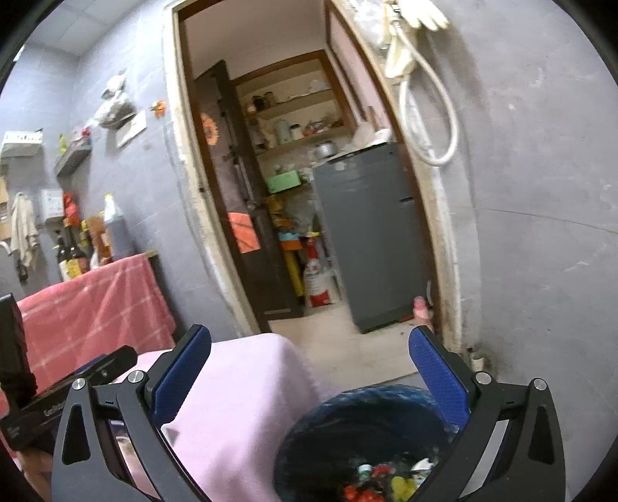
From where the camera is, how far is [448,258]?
0.66 m

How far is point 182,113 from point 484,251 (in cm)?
109.9

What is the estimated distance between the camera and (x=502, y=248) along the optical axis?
488mm

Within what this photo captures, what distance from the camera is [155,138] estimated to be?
0.64 m

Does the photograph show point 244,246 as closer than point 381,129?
No

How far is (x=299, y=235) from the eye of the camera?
1725 millimetres

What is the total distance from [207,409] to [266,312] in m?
1.41

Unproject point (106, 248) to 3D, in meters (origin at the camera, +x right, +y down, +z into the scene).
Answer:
(-0.701, -0.030, 0.611)

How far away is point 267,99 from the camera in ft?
5.67

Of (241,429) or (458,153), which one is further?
(458,153)

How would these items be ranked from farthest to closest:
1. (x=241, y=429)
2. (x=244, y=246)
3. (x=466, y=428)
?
(x=244, y=246) > (x=241, y=429) > (x=466, y=428)

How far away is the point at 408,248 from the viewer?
1038 millimetres

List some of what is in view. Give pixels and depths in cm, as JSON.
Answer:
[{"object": "dark-lined trash bin", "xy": [328, 425], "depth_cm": 33.1}]

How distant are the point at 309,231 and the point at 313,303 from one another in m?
0.54

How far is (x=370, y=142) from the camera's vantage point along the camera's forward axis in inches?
50.97

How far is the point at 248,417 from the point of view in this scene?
0.766ft

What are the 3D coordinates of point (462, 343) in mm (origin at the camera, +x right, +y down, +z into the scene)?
(589, 326, 713)

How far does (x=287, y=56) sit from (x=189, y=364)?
236.0cm
